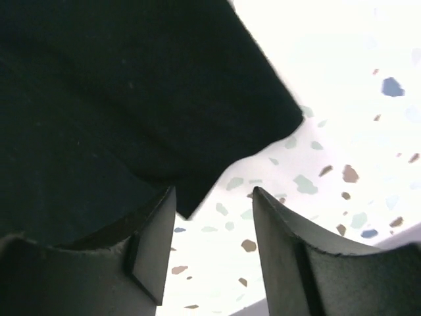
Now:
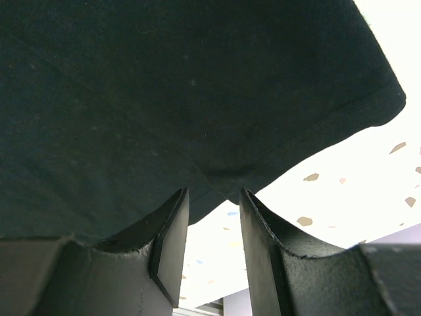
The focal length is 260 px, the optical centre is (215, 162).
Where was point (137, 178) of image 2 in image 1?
[75, 183]
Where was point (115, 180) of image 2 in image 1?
[53, 183]
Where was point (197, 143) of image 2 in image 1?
[136, 148]
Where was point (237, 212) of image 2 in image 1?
[177, 232]
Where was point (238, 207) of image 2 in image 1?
[177, 225]
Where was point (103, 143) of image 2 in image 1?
[45, 140]
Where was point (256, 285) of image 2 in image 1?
on the gripper
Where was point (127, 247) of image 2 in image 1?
on the gripper
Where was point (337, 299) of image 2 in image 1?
on the gripper
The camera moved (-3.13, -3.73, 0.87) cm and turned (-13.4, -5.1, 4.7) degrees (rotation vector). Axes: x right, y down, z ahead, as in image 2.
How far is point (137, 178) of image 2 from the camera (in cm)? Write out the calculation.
Same point in image 1: (75, 183)
Lens distortion: small
With the camera's turn undone = (75, 183) rotated by (13.4, 5.1, -4.7) degrees = (103, 132)
Parallax in y = 132 - 178 = -46 px
Pixels from centre = 132 - 162 = -30 px
Depth = (focal length * move down - pixels from centre * move ahead) / parallax = (260 * (-3.73) - (-30) * 0.87) / (-46) = (-969.8 - (-26.1)) / (-46) = -943.7 / (-46) = 20.5 cm
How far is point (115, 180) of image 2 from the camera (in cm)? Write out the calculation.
Same point in image 1: (53, 183)
Lens distortion: small
With the camera's turn undone = (53, 183) rotated by (13.4, 5.1, -4.7) degrees = (83, 134)
Parallax in y = 134 - 180 = -46 px
Pixels from centre = 134 - 162 = -28 px
Depth = (focal length * move down - pixels from centre * move ahead) / parallax = (260 * (-3.73) - (-28) * 0.87) / (-46) = (-969.8 - (-24.36)) / (-46) = -945.44 / (-46) = 20.6 cm
